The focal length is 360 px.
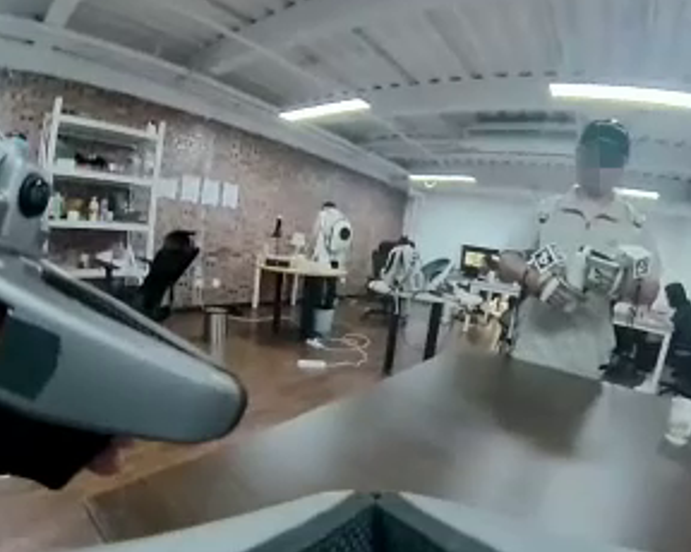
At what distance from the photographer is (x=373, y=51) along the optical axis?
342.1 centimetres

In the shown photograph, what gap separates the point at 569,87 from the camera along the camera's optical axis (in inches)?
87.95

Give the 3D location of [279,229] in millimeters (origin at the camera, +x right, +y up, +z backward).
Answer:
(-741, 527, -4074)

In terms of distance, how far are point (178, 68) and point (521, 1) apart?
3.122m

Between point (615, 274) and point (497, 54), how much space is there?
3.079 metres

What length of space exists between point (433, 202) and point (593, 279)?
524.2 centimetres

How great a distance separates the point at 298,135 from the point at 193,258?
123.21 inches

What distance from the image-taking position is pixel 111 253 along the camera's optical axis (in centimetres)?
322.2

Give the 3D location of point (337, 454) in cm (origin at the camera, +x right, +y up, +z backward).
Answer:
(-1.6, -26.8, -50.8)

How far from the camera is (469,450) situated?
548 mm

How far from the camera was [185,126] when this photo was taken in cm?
403.0

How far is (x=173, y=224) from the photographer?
13.439 ft

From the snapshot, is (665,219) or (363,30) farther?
(665,219)

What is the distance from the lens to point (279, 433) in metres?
0.550

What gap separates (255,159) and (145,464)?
13.826ft

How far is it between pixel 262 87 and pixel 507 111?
322.3 cm

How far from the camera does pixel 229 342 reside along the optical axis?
345.8 centimetres

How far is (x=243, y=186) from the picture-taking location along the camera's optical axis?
479.6cm

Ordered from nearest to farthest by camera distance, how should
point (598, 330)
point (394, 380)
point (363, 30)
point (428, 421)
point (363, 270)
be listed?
point (428, 421) < point (394, 380) < point (598, 330) < point (363, 30) < point (363, 270)

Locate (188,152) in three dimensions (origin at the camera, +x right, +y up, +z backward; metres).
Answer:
(-1.858, 1.472, -4.106)

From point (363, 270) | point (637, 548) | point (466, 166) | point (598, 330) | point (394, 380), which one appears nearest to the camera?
point (637, 548)

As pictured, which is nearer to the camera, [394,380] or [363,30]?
[394,380]

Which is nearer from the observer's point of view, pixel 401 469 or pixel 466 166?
pixel 401 469
